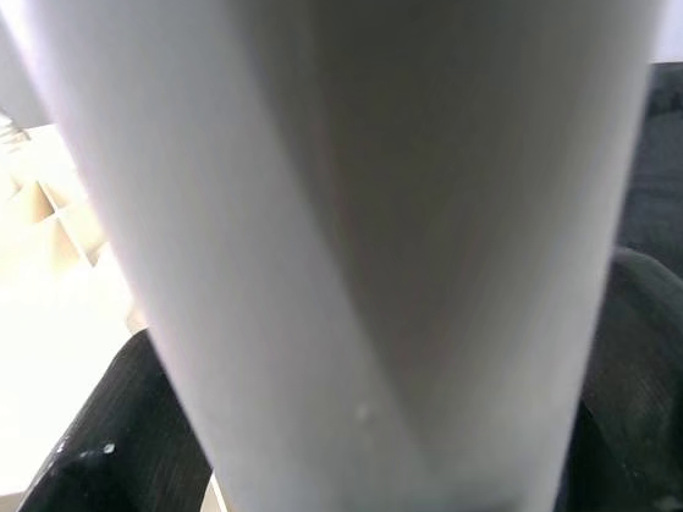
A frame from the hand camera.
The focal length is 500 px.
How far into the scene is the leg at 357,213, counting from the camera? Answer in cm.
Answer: 4.5 cm
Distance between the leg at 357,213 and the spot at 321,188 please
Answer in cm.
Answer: 0.4 cm
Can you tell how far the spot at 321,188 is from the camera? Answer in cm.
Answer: 4.5 cm
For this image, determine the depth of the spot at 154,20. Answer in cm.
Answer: 4.0 cm
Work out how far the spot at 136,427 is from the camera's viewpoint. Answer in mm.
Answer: 62 mm
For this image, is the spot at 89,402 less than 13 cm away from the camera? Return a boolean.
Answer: True
